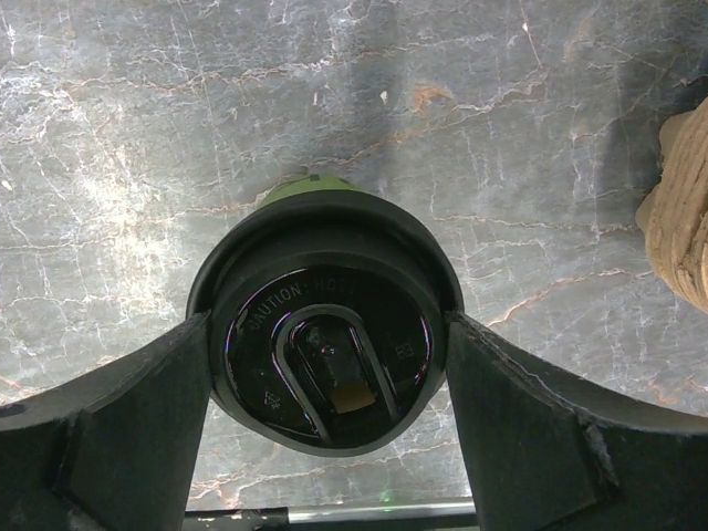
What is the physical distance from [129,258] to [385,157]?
144 mm

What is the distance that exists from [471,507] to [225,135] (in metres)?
0.30

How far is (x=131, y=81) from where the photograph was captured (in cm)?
21.7

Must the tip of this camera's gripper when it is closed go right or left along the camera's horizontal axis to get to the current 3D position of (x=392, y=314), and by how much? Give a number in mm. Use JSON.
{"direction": "right", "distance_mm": 19}

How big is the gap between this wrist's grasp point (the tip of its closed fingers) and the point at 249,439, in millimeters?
188

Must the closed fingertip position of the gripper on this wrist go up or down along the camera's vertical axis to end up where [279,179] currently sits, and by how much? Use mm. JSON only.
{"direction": "up", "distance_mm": 61}

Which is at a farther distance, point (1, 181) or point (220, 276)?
point (1, 181)

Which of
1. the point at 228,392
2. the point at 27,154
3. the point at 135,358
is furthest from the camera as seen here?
the point at 27,154

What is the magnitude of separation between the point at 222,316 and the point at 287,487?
22.9 cm

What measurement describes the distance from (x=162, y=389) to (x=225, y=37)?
17.6 cm

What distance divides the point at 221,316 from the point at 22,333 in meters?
0.20

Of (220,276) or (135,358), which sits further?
(220,276)

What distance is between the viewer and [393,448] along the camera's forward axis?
315 mm

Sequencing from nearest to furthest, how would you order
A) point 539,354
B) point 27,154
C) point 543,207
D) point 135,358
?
1. point 135,358
2. point 27,154
3. point 543,207
4. point 539,354

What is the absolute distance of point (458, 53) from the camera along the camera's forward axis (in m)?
0.23

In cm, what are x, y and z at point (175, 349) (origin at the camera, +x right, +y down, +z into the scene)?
(-4.1, 1.9, 10.8)

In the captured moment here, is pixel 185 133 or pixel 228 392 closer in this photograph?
pixel 228 392

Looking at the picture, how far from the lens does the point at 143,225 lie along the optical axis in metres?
0.24

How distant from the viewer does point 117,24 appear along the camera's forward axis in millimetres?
208

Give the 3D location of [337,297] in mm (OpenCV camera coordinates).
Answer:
(-5, 9, 135)

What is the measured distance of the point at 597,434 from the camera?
63 millimetres

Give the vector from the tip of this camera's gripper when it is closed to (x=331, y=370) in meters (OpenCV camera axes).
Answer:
(0.001, 0.015, -0.003)

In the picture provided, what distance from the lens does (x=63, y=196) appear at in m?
0.23

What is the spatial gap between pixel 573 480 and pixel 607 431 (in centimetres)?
1.3

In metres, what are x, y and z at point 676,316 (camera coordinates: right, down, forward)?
(0.198, 0.032, 0.300)

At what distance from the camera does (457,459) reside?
0.33m

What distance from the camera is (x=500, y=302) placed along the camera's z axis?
28.3 centimetres
